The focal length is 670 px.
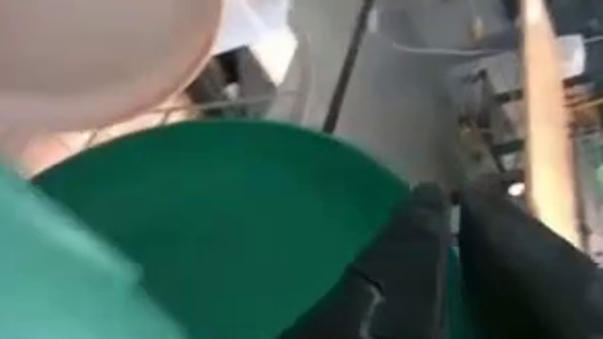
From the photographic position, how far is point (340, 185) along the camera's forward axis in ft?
0.98

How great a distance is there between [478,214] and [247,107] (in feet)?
1.59

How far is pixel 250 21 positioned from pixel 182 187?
0.12 m

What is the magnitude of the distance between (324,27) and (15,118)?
234.3 centimetres

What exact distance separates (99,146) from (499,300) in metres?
0.28

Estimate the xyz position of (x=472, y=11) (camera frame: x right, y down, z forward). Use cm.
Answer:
(117.8, -109.3, 444.7)

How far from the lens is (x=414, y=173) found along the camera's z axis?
10.272 ft

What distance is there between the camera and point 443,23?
4.00m

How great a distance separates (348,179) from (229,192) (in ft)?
0.18

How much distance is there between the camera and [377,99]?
2934 millimetres

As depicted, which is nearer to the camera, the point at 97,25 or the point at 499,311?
the point at 499,311

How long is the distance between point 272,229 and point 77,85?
0.401 feet

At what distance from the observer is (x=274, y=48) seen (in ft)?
2.16

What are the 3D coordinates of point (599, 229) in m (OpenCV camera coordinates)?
(1.450, 0.297, 3.128)

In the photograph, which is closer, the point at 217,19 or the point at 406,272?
the point at 406,272

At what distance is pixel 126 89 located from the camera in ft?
1.11

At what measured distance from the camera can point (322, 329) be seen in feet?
0.21

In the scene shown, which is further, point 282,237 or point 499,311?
point 282,237

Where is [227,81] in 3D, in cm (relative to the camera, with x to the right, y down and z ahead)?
(-6.0, -7.5, 57.3)

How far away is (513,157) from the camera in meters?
4.13

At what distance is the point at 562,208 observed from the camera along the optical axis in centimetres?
262.7
